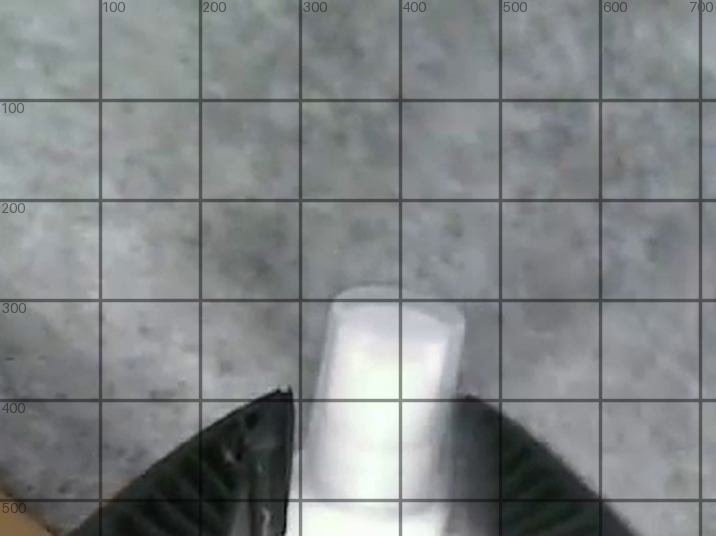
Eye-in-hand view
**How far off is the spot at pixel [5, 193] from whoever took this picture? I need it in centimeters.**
13.4 cm

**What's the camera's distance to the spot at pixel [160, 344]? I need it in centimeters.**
13.8 cm

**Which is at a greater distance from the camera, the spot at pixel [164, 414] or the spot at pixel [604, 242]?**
the spot at pixel [164, 414]

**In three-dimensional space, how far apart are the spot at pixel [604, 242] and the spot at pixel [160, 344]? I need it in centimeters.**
6.6 cm

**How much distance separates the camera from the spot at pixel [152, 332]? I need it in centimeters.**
13.8 cm

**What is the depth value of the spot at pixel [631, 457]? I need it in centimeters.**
13.0 cm

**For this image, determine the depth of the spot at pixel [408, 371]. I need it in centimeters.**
11.1 cm

